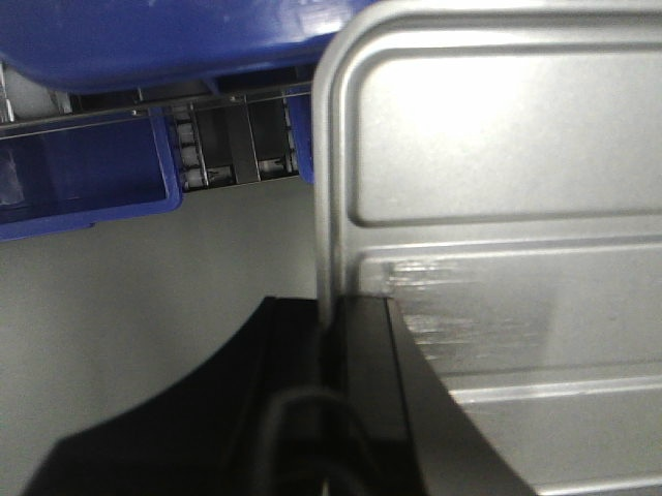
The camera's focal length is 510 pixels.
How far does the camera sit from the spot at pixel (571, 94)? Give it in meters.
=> 0.114 meters.
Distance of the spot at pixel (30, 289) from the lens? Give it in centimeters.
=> The spot at pixel (30, 289) sits about 92.5 centimeters away.
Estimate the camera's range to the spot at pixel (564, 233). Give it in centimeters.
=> The depth is 12.6 centimeters.
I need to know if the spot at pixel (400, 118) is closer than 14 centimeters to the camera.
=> Yes.
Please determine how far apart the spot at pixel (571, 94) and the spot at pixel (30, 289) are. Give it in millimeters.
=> They're about 1004 millimeters apart.
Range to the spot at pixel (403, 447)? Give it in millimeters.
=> It's about 64 millimeters away.
